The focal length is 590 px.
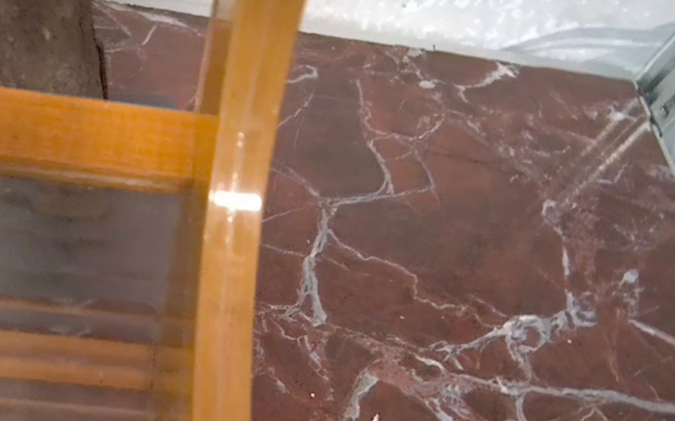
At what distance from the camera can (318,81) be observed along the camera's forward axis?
0.438 meters

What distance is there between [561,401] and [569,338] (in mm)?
41

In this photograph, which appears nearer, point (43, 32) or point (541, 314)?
point (43, 32)

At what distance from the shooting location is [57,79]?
0.774ft

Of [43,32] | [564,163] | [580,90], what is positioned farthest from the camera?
[580,90]

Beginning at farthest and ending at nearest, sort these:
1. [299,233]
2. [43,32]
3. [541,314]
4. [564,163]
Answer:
[564,163] → [541,314] → [299,233] → [43,32]

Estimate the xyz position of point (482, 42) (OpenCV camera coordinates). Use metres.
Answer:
(0.109, -0.122, 0.556)

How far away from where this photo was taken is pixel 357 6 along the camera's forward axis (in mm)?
511

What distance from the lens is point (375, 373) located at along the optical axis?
0.318m

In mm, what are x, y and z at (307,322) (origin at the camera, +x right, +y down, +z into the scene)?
(-18, 57, 321)

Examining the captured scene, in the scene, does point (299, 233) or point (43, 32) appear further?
point (299, 233)

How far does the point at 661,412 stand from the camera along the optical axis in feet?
1.205

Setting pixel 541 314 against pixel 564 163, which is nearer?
pixel 541 314

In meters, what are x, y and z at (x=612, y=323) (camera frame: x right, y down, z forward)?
(0.158, 0.067, 0.396)

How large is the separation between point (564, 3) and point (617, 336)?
0.265 metres

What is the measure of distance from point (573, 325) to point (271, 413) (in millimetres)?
197

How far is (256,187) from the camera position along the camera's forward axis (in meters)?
0.094

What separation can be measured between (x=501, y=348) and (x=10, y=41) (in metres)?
0.289

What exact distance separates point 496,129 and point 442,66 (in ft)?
0.202

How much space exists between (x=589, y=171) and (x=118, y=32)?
337 mm

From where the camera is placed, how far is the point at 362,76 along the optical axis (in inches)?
17.96

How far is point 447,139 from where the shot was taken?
0.445 meters

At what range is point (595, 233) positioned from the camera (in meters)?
0.437
